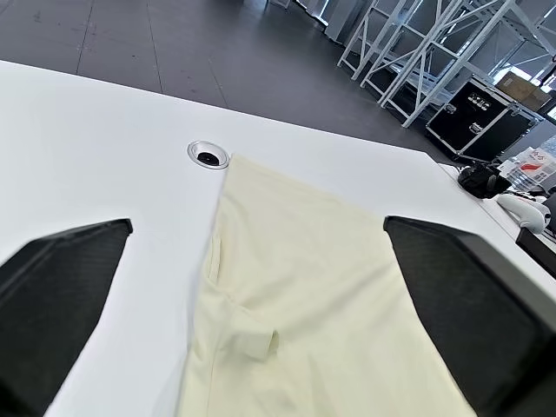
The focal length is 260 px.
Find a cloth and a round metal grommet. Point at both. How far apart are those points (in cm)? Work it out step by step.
Cloth: at (309, 330), depth ≈ 25.8 cm
Round metal grommet: at (205, 154), depth ≈ 38.0 cm
Offset in the image plane ≈ 24.5 cm
Depth offset = 38.0 − 25.8 = 12.2 cm
Straight-line distance = √(offset in the image plane² + depth offset²) = √(24.5² + 12.2²) = 27.4 cm
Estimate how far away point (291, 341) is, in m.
0.243
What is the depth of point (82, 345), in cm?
7.1
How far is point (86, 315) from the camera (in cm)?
7.3
